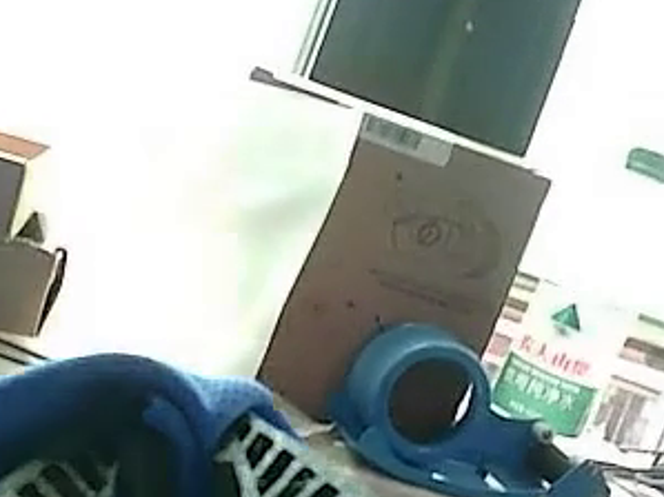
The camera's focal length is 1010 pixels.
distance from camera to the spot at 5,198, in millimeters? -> I'd estimate 561 mm.
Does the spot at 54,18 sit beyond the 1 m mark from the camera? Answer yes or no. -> no
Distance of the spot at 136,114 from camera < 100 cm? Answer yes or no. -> yes
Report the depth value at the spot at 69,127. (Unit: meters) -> The camera is 0.821 m from the spot at 69,127.
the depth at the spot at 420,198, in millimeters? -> 662 mm or so.
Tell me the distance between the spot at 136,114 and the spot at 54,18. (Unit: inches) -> The distance is about 4.0 in.
